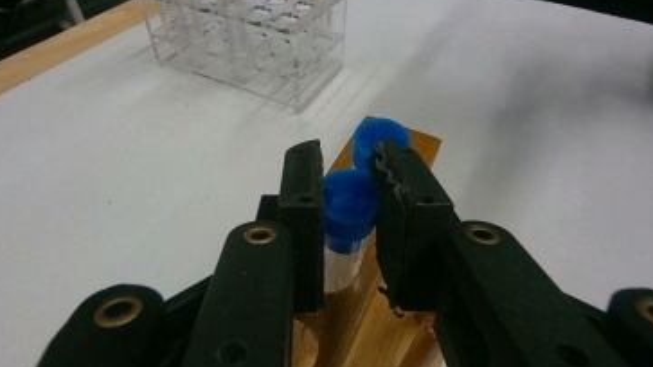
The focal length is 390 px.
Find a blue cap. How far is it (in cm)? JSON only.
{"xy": [349, 186], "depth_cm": 9.2}
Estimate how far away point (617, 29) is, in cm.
40.8
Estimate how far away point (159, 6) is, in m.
0.318
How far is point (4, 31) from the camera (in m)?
1.685
